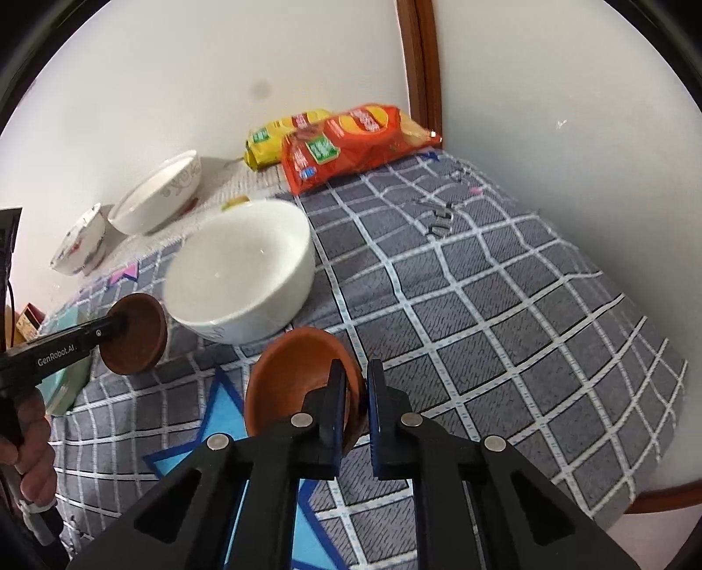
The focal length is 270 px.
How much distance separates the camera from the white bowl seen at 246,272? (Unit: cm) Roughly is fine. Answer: 22 cm
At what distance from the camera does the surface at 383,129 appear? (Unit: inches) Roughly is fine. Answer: 11 in
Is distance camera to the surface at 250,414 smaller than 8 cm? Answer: no
